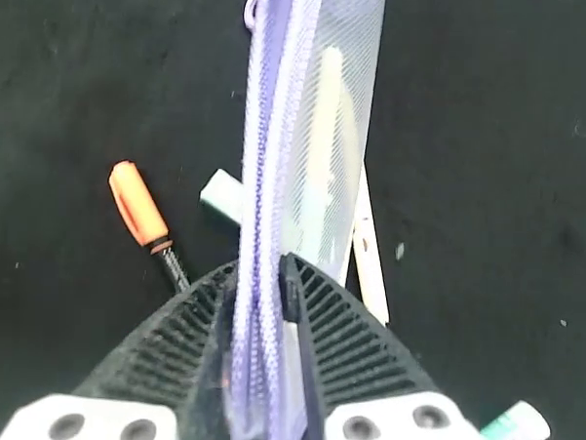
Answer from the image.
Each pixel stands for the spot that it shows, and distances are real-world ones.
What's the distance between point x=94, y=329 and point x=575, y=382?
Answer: The straight-line distance between point x=94, y=329 and point x=575, y=382 is 26.6 cm.
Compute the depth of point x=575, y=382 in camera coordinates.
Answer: From the lens, point x=575, y=382 is about 25.6 cm away.
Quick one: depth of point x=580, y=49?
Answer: The camera's distance to point x=580, y=49 comes out to 27.8 cm.
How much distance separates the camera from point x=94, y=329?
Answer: The estimated depth of point x=94, y=329 from the camera is 22.1 cm.
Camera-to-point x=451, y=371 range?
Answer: Seen from the camera, point x=451, y=371 lies at a depth of 24.5 cm.
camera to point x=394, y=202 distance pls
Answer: From where the picture was taken, point x=394, y=202 is about 24.9 cm away.
